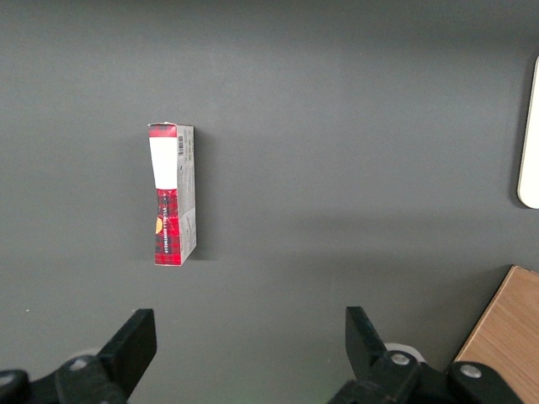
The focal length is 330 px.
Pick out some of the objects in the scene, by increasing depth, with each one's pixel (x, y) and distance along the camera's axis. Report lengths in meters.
red and white box: [171, 145]; 0.434 m
brown wooden board: [505, 337]; 0.542 m

